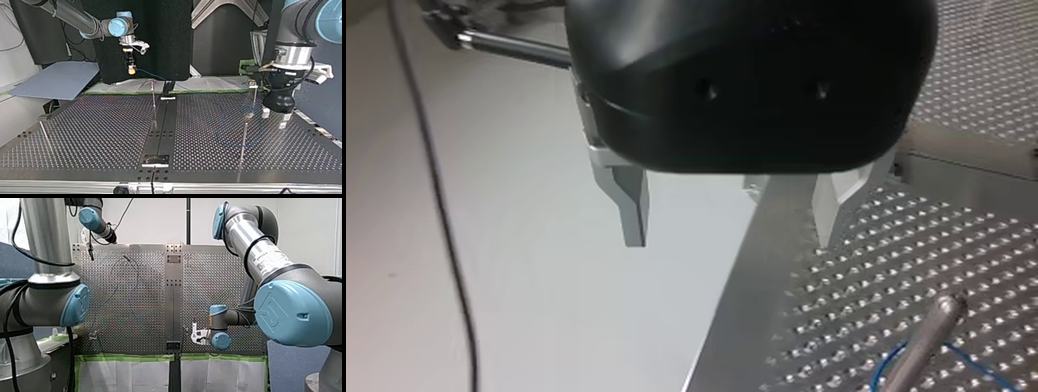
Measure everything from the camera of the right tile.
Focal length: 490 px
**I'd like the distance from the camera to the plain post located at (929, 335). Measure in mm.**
209 millimetres

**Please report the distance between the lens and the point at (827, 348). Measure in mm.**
356 millimetres

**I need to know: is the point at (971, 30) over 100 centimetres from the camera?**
Nope

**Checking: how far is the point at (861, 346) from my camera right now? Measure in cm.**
35.8 centimetres

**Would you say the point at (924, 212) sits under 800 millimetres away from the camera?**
Yep

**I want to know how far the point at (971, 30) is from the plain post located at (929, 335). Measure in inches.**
27.0 inches

